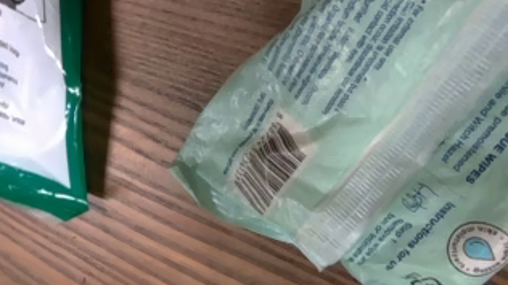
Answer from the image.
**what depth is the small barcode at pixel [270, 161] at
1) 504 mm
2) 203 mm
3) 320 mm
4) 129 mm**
4

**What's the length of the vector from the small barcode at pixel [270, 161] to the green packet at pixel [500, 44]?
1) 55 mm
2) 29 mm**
1

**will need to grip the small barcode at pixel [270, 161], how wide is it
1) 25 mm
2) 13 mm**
2

